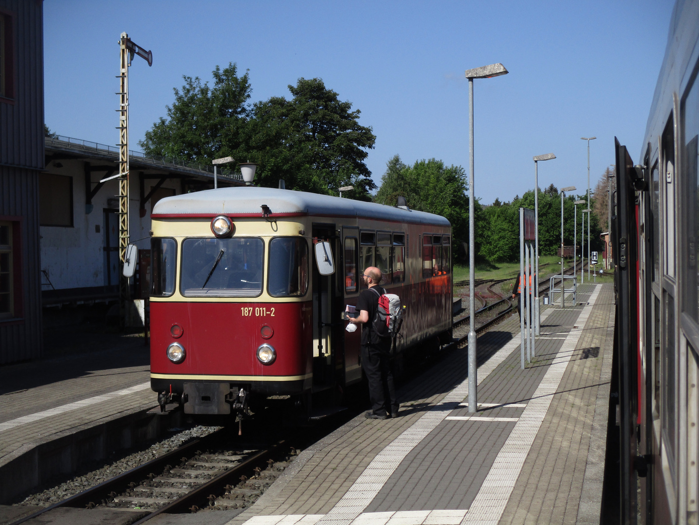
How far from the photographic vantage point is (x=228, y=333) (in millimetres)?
8742

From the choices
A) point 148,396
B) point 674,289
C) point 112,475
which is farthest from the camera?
point 148,396

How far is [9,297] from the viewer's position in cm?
1476

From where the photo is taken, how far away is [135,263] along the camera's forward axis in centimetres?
912

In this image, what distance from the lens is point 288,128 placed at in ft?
199

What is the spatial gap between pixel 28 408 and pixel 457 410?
6.15 meters

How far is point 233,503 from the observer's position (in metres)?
7.32

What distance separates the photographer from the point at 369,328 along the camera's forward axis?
952cm

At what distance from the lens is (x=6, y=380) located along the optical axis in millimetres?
12875

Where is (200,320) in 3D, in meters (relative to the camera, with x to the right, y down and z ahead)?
(-1.81, 0.70, 8.85)

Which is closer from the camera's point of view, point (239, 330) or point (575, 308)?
point (239, 330)

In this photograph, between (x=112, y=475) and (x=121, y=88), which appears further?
(x=121, y=88)

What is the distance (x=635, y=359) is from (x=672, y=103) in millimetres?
2340

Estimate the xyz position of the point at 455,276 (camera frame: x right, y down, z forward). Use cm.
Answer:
(769, 104, 5297)

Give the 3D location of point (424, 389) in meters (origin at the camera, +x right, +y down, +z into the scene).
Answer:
(1.24, 2.10, 12.05)

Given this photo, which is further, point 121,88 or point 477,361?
point 121,88

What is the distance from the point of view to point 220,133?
50.7 metres

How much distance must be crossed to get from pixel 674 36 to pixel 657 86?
108 cm

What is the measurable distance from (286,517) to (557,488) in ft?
7.89

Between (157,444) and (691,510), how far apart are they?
9.07 metres

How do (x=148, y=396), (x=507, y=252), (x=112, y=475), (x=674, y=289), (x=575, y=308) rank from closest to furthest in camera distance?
(x=674, y=289)
(x=112, y=475)
(x=148, y=396)
(x=575, y=308)
(x=507, y=252)

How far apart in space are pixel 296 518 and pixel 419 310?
8.15 meters

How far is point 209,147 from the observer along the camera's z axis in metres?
50.8
